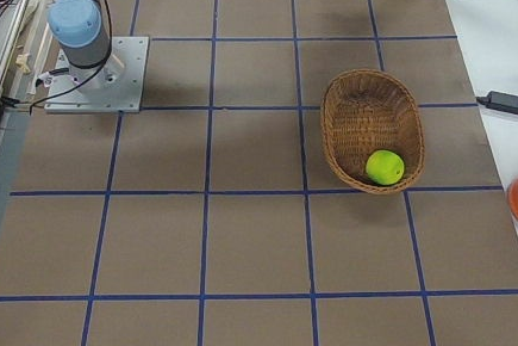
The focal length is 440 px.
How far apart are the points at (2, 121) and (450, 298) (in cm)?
200.9
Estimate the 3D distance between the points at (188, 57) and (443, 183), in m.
0.757
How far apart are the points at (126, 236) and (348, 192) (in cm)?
53.1
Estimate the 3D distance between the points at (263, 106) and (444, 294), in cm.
61.3
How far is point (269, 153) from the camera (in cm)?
111.4
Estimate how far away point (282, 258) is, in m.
0.984
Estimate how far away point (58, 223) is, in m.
1.029
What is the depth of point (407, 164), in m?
1.045
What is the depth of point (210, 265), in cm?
97.8
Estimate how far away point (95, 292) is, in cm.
95.2
